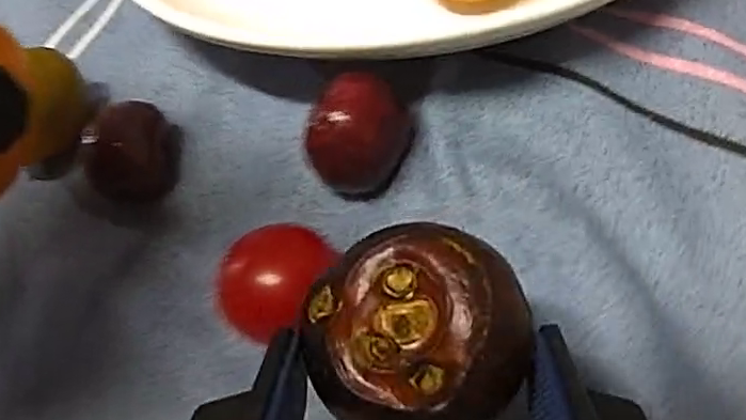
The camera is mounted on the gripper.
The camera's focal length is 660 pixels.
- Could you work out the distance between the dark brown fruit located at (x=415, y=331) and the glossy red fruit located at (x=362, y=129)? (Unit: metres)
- about 0.068m
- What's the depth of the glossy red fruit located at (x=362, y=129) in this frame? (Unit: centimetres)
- about 16.4cm
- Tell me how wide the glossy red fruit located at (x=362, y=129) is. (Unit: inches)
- about 1.0in
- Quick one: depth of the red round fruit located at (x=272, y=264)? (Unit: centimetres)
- about 14.7cm
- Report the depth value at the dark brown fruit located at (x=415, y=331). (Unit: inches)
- about 4.3in
